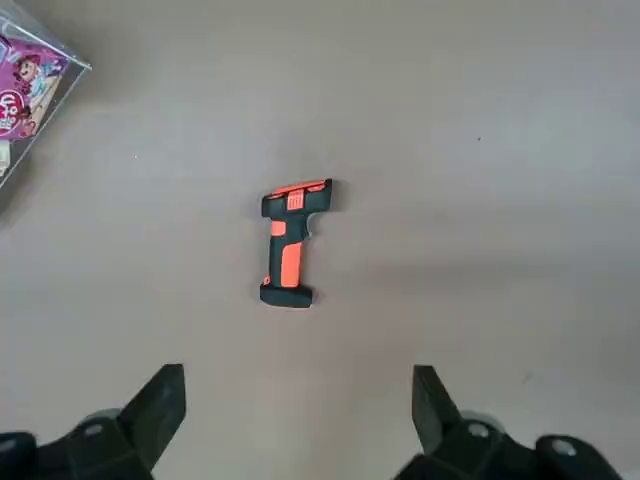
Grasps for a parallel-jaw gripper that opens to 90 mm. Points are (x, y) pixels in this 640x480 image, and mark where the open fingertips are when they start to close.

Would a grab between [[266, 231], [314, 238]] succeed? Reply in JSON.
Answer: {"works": true}

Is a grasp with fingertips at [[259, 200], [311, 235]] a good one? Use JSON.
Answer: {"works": true}

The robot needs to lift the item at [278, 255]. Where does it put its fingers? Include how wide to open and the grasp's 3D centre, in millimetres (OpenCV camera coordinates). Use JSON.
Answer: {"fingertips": [[265, 238], [313, 242]], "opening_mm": 71, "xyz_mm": [-48, -7, 574]}

